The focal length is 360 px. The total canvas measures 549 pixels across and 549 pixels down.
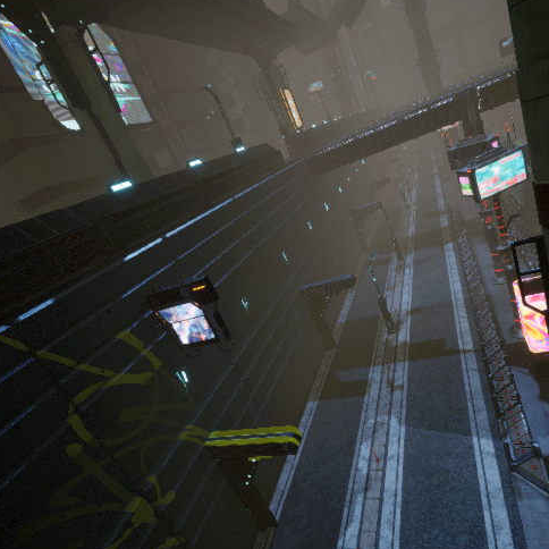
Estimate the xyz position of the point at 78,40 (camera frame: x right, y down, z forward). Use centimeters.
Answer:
(-844, -1021, 1692)

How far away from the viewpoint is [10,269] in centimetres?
1001

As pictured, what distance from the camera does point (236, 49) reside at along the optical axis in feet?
117

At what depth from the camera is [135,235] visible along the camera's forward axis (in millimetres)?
14019

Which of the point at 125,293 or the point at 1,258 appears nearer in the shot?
the point at 1,258

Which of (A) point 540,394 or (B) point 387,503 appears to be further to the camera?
(A) point 540,394

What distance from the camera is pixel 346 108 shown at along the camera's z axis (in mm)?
73270

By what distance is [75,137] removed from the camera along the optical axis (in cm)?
2667

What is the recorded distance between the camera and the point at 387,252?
3679 cm

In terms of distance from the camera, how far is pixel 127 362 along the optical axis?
38.5 ft

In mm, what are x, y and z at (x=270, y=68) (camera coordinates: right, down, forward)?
(-225, -21363, 38477)

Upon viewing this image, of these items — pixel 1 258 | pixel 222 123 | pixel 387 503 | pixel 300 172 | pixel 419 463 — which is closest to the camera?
pixel 1 258

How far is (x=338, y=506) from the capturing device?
1403 centimetres

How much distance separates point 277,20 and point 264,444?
37323mm

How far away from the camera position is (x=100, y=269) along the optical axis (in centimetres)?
1202

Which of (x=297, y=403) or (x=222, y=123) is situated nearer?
(x=297, y=403)

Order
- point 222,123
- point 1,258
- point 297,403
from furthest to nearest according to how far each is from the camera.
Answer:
point 222,123
point 297,403
point 1,258

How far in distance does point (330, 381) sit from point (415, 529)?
9894 millimetres

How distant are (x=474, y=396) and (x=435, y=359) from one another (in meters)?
3.55

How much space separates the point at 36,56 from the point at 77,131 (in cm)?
458

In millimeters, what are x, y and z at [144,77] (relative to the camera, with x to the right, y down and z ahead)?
(-12053, -18530, 35933)

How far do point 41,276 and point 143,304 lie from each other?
2946mm

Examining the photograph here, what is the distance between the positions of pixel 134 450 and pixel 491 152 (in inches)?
701
